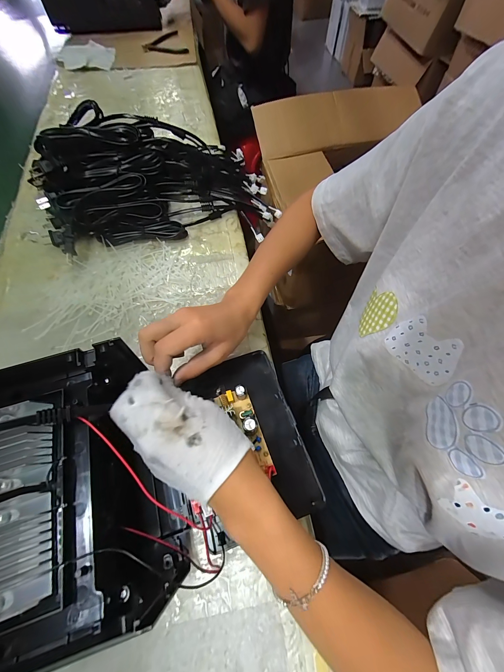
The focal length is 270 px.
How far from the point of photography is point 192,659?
234 millimetres

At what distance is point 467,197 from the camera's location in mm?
199

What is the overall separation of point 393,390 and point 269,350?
16.1cm

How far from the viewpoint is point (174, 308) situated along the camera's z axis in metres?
0.404

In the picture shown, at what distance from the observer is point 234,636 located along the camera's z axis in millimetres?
240

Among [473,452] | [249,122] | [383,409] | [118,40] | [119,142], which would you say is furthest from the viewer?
[249,122]

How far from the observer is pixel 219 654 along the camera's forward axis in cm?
23.5

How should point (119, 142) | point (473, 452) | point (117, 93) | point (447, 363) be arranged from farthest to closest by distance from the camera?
point (117, 93) → point (119, 142) → point (447, 363) → point (473, 452)

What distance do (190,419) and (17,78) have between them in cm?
169.1

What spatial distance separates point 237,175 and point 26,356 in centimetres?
49.0

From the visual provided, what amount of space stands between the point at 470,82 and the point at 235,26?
103.1 cm

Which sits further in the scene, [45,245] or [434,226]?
[45,245]

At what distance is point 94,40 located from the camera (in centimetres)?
84.4

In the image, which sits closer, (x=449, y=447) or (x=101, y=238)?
(x=449, y=447)

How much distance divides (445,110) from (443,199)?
0.224 ft

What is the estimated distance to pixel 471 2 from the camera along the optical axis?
1.311 m

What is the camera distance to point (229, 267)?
0.440m

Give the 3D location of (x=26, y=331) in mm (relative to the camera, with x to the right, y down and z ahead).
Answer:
(-323, -6, 381)

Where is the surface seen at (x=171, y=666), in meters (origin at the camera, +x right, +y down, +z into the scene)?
(-0.070, 0.287, 0.231)

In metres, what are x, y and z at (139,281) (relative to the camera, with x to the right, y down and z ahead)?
(-0.177, -0.085, 0.416)

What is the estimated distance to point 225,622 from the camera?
244mm

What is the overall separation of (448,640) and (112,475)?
0.316m

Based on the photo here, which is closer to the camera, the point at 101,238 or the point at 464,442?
the point at 464,442
